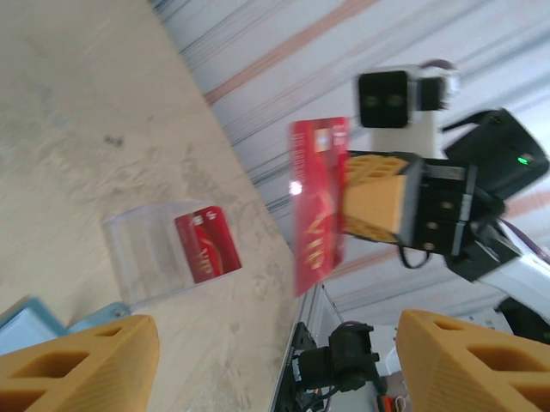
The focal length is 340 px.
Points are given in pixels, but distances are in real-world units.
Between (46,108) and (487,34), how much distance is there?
718 mm

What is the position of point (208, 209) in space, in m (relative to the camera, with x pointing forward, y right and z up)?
(0.430, -0.081, -0.008)

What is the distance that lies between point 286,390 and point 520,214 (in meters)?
0.597

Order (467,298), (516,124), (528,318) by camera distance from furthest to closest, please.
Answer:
(467,298) > (528,318) > (516,124)

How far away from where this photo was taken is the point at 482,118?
28.9cm

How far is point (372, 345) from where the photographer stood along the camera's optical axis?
0.527 meters

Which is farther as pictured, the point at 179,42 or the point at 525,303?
the point at 179,42

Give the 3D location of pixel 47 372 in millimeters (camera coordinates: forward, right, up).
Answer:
(72, -49, -37)

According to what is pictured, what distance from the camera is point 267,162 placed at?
0.793m

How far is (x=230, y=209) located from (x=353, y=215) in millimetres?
453

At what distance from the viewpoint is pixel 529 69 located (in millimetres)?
613

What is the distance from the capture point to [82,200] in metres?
0.357

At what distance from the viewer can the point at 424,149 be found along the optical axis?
0.834 feet

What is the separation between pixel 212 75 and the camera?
29.63 inches

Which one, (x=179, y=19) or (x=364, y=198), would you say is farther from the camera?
(x=179, y=19)

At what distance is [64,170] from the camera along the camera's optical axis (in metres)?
0.351

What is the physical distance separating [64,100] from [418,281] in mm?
797
